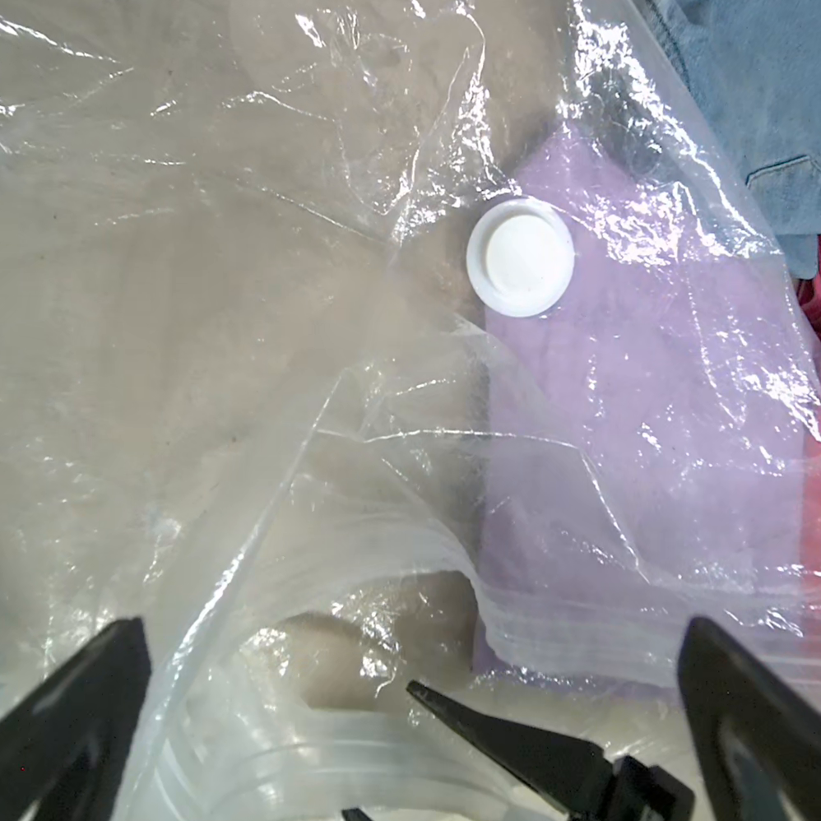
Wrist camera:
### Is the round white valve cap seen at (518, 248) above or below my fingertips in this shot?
above

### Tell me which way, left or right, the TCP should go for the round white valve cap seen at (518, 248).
right

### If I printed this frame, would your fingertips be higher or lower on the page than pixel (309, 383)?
lower

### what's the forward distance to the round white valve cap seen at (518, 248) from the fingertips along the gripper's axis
0.210 m

